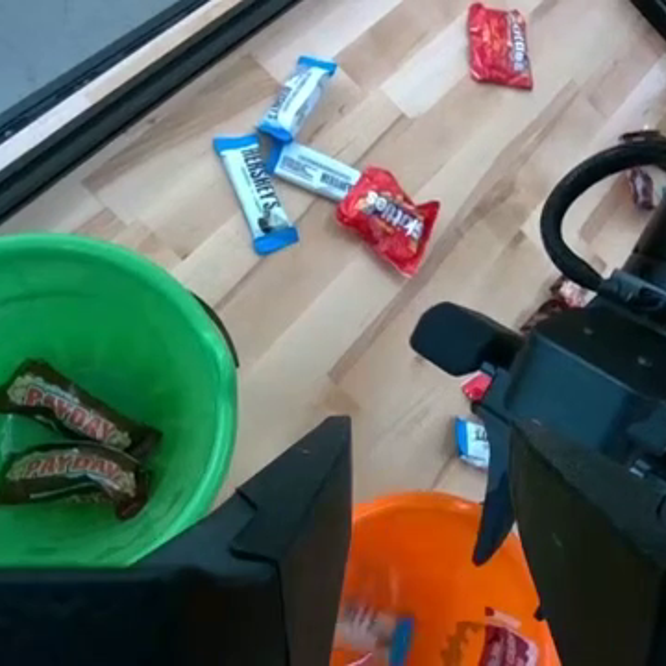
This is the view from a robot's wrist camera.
Question: Measure how far the green basket at (60, 298) is from the gripper's fingertips. Use inches.
Answer: 11.1 inches.

Question: Report fingertip-to-brown candy at (43, 396) range. Use inches.
Answer: 12.8 inches.

